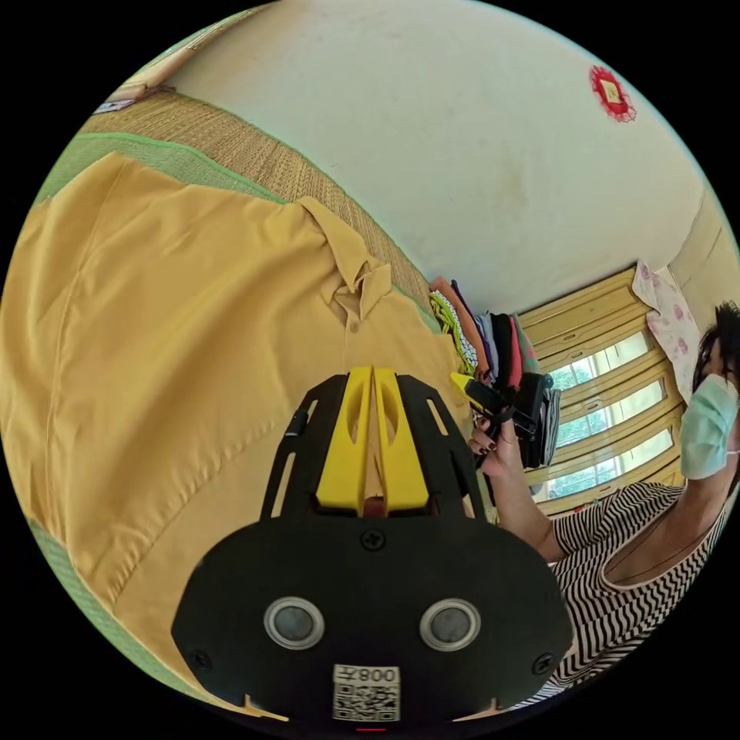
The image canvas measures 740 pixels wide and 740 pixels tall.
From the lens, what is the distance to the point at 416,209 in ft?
2.081

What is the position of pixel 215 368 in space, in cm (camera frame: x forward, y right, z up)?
(14.2, -12.3, 0.7)

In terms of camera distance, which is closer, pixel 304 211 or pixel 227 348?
pixel 227 348

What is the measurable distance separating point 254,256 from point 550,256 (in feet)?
4.890

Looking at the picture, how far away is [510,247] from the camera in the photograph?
2.773ft

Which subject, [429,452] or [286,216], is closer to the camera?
[429,452]

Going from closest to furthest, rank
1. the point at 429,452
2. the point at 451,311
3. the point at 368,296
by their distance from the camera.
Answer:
the point at 429,452
the point at 368,296
the point at 451,311

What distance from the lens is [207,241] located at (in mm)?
160

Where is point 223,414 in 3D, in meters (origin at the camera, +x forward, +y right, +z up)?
(0.143, -0.115, -0.029)

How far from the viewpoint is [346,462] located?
74 mm

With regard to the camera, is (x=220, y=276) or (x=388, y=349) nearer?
(x=220, y=276)

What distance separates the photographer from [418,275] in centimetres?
92.7

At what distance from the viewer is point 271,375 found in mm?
187

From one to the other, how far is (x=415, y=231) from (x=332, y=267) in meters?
0.643

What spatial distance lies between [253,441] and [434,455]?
0.149 meters

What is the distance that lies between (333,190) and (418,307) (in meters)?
0.469

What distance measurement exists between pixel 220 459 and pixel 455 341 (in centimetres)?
90.1

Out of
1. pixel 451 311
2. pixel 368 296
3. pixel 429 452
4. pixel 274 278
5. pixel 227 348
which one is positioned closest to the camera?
pixel 429 452

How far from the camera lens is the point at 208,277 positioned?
15.6 cm

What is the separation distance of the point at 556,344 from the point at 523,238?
102.9 cm

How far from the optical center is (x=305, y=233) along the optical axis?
259 millimetres

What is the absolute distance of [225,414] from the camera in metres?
0.144

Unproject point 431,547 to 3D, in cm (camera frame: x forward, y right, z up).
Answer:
(4.5, 1.5, -4.4)
